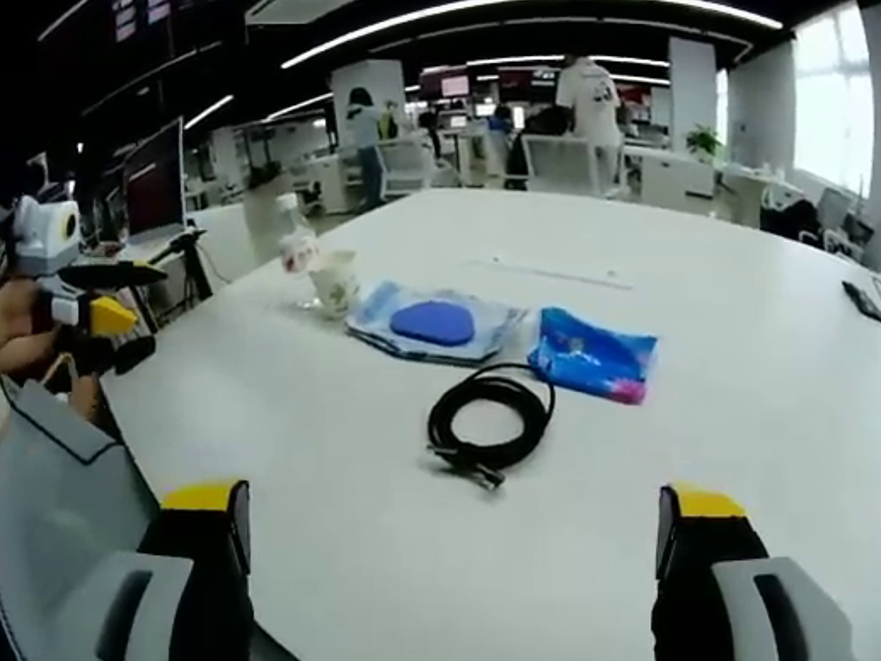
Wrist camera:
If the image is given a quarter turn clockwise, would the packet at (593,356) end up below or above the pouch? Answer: below
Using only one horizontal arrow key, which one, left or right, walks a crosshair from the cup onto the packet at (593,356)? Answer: right
